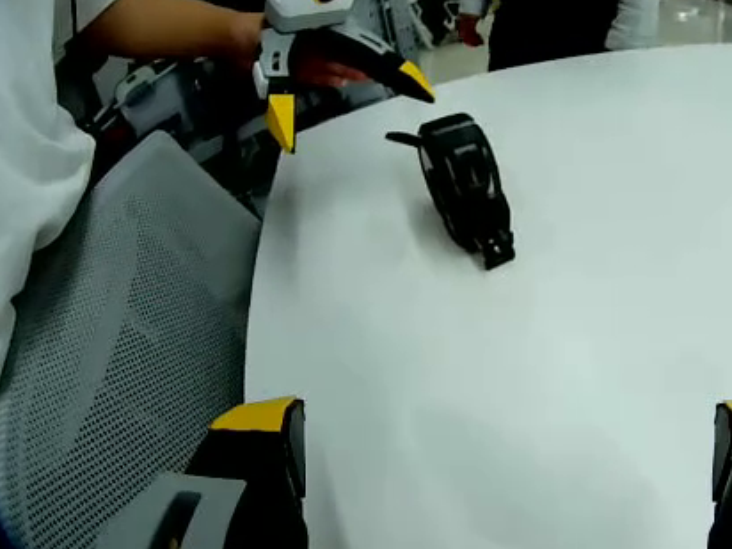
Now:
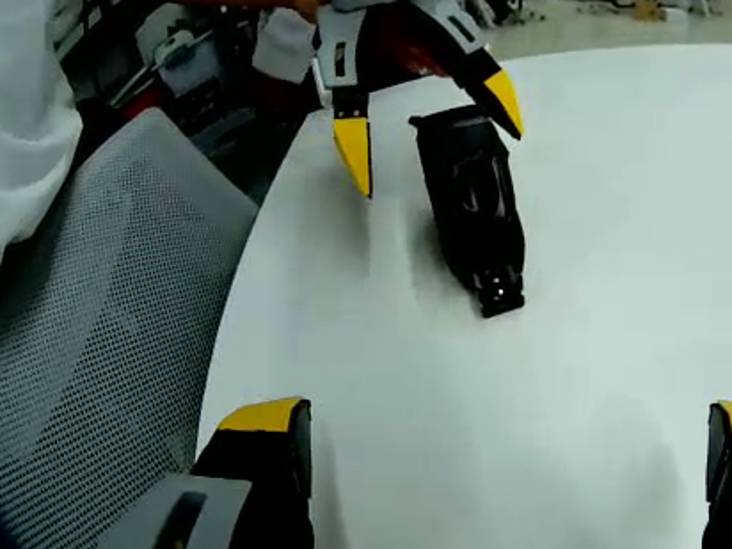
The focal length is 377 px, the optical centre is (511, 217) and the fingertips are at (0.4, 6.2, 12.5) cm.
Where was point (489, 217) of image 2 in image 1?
[484, 193]
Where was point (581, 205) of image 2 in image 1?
[547, 187]
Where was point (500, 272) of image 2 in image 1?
[493, 235]
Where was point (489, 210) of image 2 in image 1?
[484, 188]
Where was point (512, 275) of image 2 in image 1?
[503, 236]
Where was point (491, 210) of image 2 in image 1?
[485, 188]
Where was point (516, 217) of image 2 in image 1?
[501, 194]
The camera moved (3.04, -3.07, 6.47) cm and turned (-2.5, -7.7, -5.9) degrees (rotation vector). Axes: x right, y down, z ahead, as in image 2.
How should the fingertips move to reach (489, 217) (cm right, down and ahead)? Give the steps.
Same point in image 1: (484, 193)
Lens distortion: small
Without the rotation = (484, 193) rotated by (2.5, 7.7, 5.9) degrees = (538, 176)
Parallax in x = 538 - 489 = 49 px
Pixels from centre = 538 - 511 = 27 px
Depth = (focal length * move right - pixels from centre * move ahead) / parallax = (377 * 3.04 - 27 * 6.47) / 49 = (1146.08 - 174.69) / 49 = 971.39 / 49 = 19.8 cm
Right of the camera = (x - centre x) * depth / focal length = (489 - 511) * 19.8 / 377 = -1.2 cm
Down from the camera = (y - centre y) * depth / focal length = (217 - 217) * 19.8 / 377 = 0.0 cm
Offset = (right, down, depth) - fingertips = (-1.2, 0.0, 19.8) - (0.4, 6.2, 12.5) = (-1.6, -6.2, 7.3) cm
Would closing now pinch that exact spot? no
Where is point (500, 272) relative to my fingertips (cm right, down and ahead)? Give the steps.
Same point in image 1: (493, 235)
Lens distortion: small
Without the rotation = (493, 235) rotated by (2.5, 7.7, 5.9) degrees = (543, 219)
Parallax in y = 219 - 272 = -53 px
Pixels from centre = 219 - 217 = 2 px
Depth = (focal length * move down - pixels from centre * move ahead) / parallax = (377 * (-3.07) - 2 * 6.47) / (-53) = (-1157.39 - 12.94) / (-53) = -1170.33 / (-53) = 22.1 cm
Right of the camera = (x - centre x) * depth / focal length = (500 - 511) * 22.1 / 377 = -0.6 cm
Down from the camera = (y - centre y) * depth / focal length = (272 - 217) * 22.1 / 377 = 3.2 cm
Offset = (right, down, depth) - fingertips = (-0.6, 3.2, 22.1) - (0.4, 6.2, 12.5) = (-1.0, -3.0, 9.6) cm
Would closing now pinch that exact spot? no
